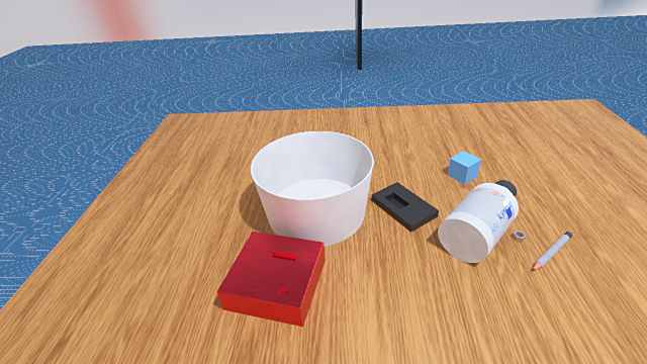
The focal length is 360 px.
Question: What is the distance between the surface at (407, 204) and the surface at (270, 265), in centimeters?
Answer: 22 cm

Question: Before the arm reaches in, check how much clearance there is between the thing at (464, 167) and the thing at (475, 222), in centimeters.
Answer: 5 cm

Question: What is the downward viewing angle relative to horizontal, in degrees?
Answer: 37 deg

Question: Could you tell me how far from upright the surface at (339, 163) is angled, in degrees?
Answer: 7 deg

